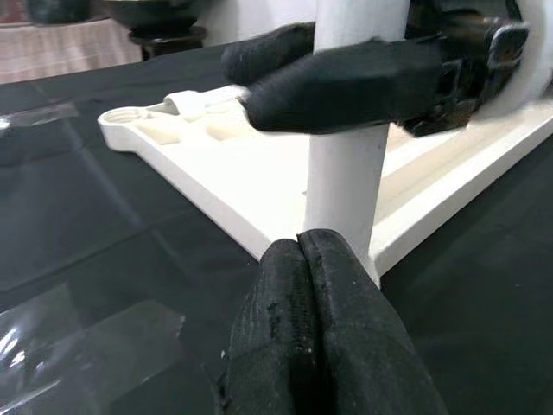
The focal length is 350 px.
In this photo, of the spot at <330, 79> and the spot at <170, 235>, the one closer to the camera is the spot at <330, 79>.
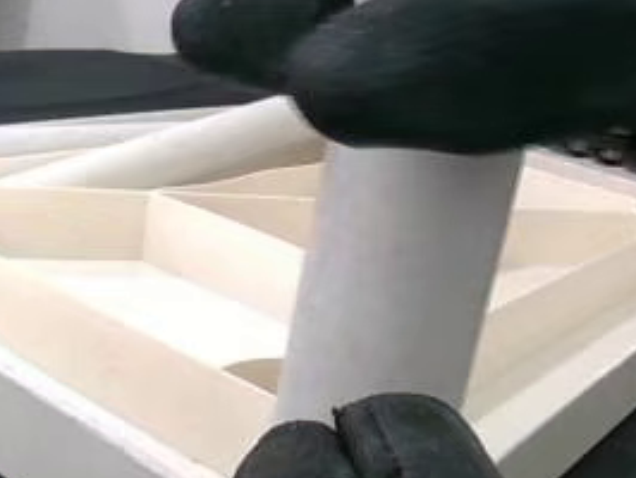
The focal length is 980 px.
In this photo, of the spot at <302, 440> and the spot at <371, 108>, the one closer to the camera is the spot at <302, 440>.
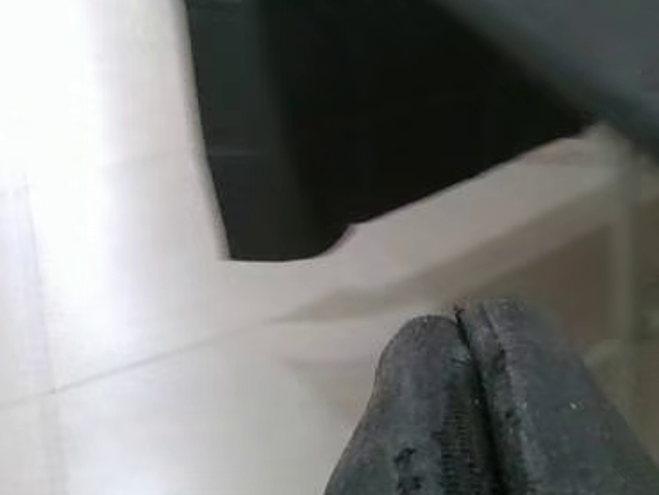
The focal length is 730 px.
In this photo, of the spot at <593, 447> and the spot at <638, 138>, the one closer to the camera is the spot at <593, 447>.
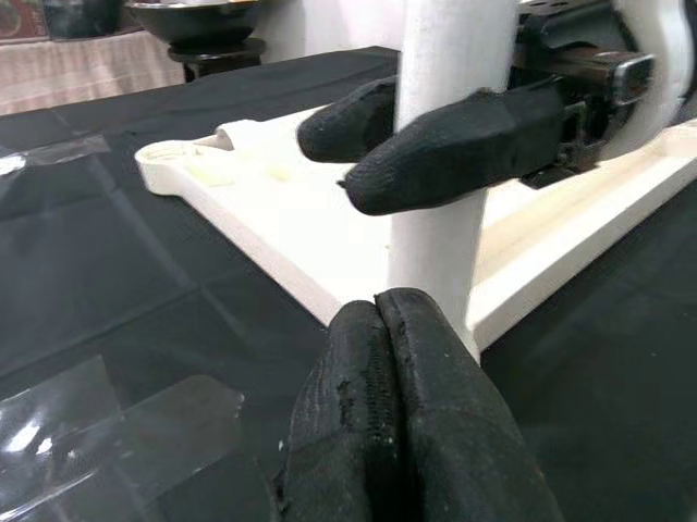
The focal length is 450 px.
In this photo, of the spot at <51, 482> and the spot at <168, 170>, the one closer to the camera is the spot at <51, 482>.
